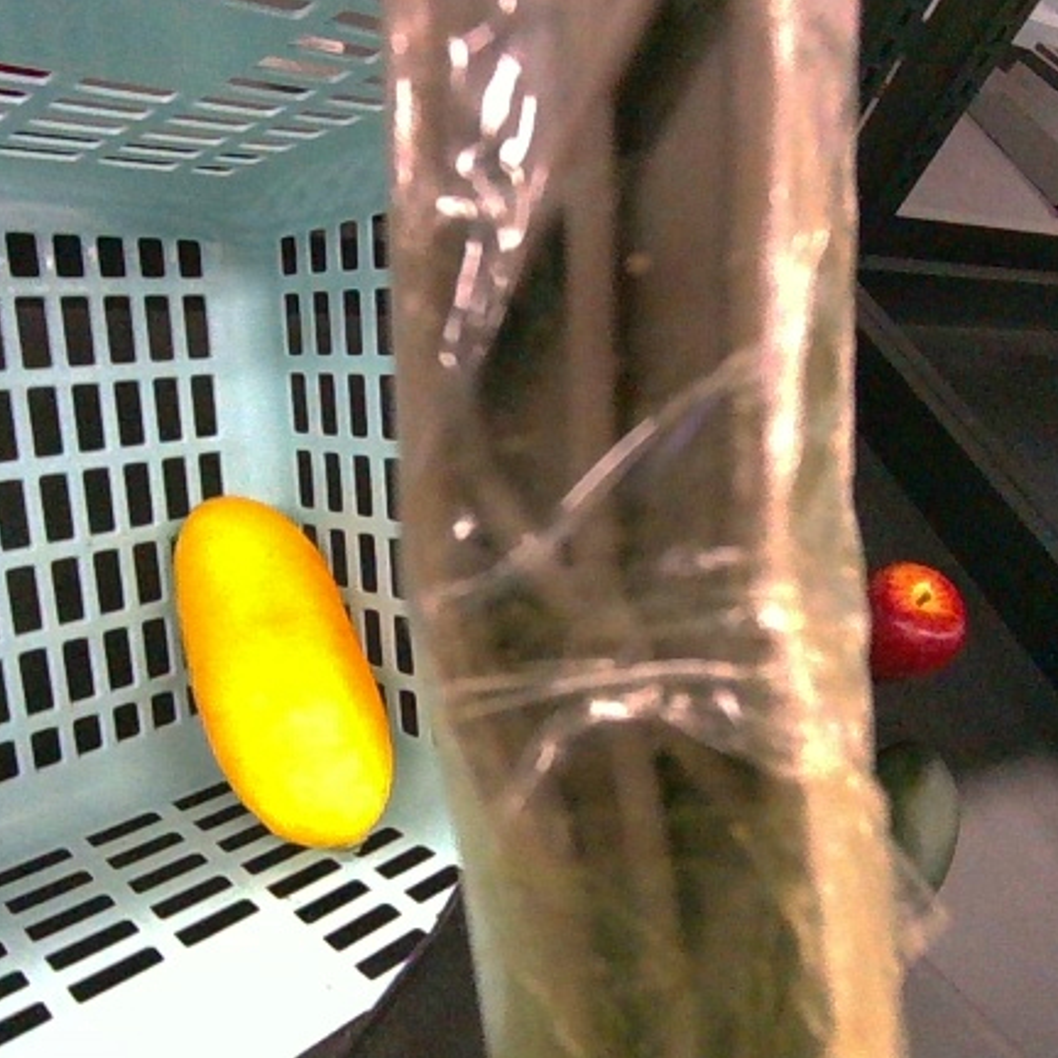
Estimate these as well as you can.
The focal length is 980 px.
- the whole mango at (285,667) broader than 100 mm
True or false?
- False
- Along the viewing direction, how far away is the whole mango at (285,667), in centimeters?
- 31.0 cm
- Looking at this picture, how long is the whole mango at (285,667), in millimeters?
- 124 mm
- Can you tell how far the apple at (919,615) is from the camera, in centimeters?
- 67.3 cm
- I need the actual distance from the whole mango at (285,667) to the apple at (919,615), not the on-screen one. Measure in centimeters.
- 50.1 cm
